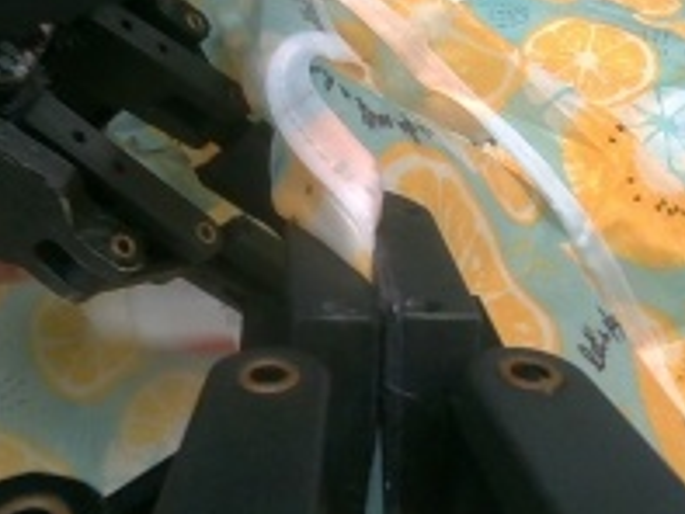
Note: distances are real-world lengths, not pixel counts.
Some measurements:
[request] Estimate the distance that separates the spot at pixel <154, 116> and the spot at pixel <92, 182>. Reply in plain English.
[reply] Roughly 4.7 centimetres in a straight line.
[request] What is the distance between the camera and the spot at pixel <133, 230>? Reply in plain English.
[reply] Depth: 14.4 centimetres.
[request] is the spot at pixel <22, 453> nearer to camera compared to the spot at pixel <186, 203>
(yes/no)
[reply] no
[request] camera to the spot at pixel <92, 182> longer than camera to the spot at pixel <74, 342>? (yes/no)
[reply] no
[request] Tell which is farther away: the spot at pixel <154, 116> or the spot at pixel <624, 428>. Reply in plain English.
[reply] The spot at pixel <154, 116> lies farther out.
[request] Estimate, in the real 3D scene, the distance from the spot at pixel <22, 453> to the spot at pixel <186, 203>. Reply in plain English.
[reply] Estimated: 11.7 centimetres.
